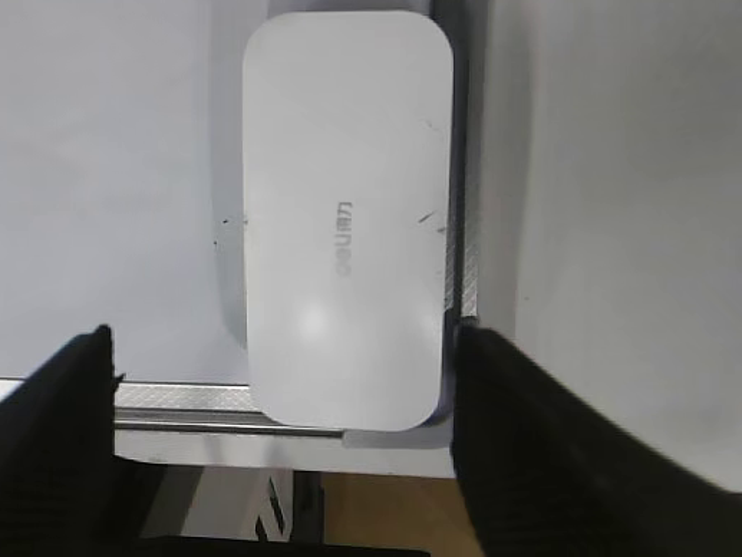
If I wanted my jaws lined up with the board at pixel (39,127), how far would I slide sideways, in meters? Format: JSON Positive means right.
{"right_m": -0.082}
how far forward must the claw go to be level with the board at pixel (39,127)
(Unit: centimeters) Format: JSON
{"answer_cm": 14.5}
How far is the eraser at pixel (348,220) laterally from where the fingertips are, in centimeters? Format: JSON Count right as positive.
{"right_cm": 2.2}
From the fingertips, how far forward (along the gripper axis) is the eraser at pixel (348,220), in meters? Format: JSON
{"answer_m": 0.094}
